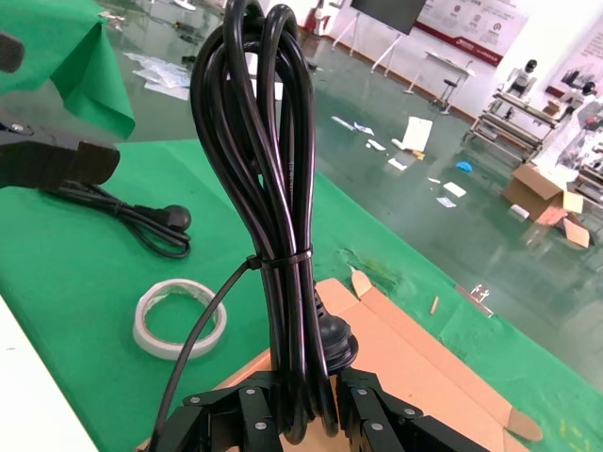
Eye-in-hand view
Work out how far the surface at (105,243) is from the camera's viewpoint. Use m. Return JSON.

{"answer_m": 0.426}

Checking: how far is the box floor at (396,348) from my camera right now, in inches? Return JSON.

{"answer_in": 18.3}

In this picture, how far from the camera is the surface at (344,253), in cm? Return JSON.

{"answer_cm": 60.8}

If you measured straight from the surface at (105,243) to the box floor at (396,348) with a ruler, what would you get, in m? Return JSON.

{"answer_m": 0.373}

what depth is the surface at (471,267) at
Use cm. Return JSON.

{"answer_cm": 262.3}

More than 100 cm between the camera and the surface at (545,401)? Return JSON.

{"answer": false}

